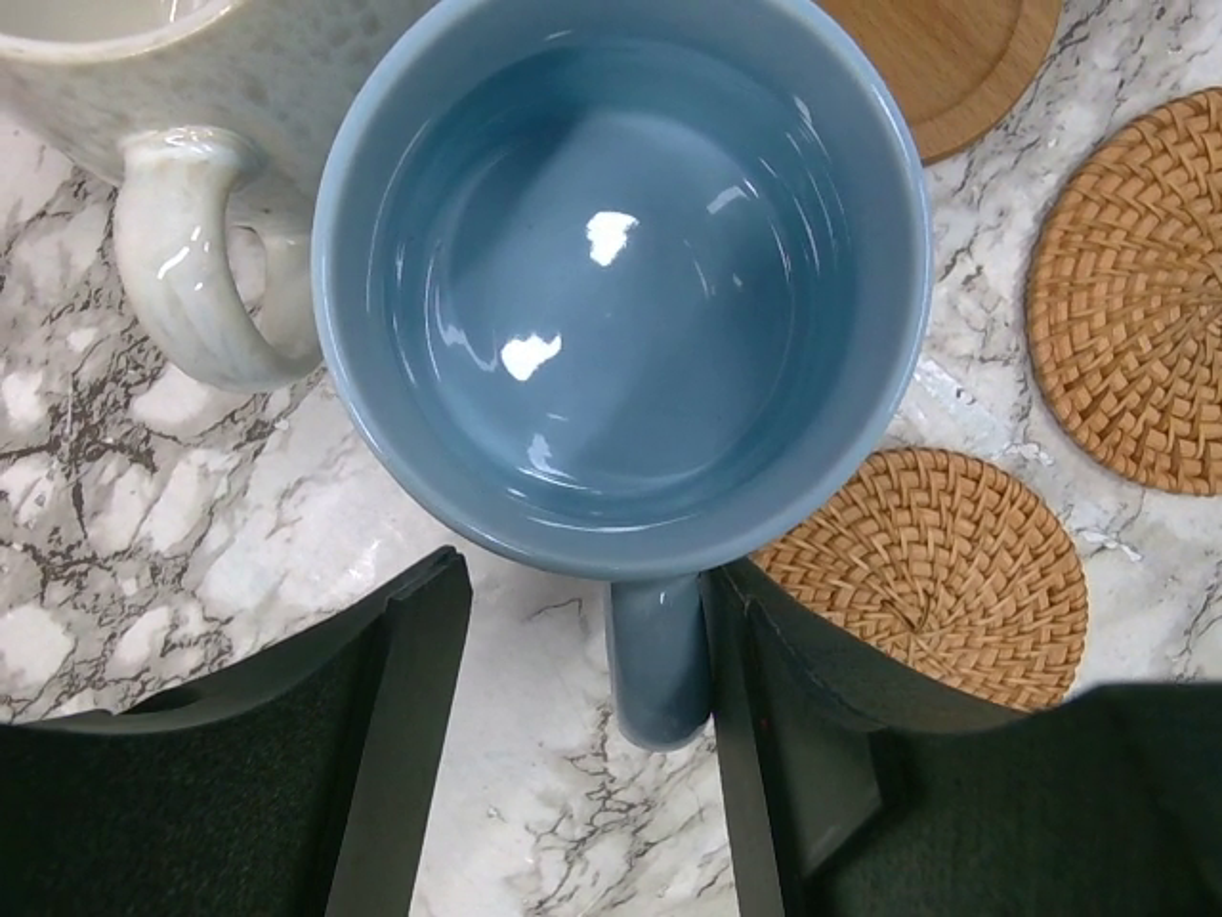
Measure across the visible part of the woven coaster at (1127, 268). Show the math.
Physical span ≈ 9.0 cm
Opposite edges: (1124, 128), (1124, 474)
Span in the image = 474 - 128 = 346 px
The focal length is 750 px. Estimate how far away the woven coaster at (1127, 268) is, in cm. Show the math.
Depth = focal length × physical span / span in the image = 750 × 9.0 / 346 = 19.5 cm
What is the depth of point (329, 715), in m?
0.076
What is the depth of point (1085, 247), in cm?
19.4
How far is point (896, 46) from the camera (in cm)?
18.6
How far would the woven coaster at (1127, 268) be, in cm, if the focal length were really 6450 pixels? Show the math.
Depth = focal length × physical span / span in the image = 6450 × 9.0 / 346 = 167.8 cm
